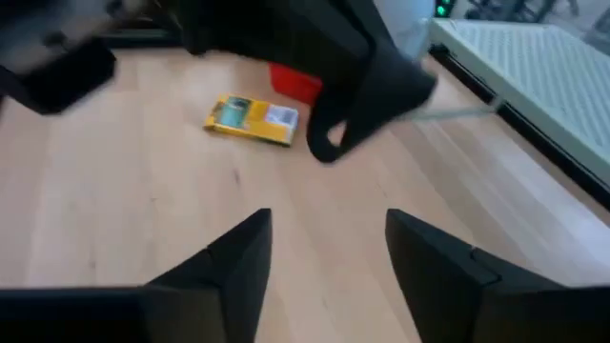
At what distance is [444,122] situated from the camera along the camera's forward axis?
0.500 metres

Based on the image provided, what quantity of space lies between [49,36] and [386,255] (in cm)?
30.5

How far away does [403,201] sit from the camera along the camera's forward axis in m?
0.371

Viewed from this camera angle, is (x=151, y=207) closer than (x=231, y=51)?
No

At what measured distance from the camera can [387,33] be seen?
0.341 ft

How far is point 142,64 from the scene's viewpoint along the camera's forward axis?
0.452 m

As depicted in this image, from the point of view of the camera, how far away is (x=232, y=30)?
0.119 m

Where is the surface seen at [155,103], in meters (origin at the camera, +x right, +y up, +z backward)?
(-0.193, 0.088, -0.403)

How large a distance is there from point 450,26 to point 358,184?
21.6 centimetres

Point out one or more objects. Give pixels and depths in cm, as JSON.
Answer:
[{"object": "yellow printed packet", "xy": [253, 118], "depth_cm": 40.4}]

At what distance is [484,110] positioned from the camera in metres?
0.548

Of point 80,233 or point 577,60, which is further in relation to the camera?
point 577,60

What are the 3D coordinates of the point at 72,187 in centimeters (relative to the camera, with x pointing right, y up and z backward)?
(-22.7, -1.6, -30.2)

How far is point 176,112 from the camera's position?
0.398m

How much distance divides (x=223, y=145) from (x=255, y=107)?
7.7 centimetres

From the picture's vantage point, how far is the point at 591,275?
0.348m

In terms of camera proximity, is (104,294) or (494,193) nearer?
(104,294)

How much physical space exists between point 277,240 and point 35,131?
295 mm
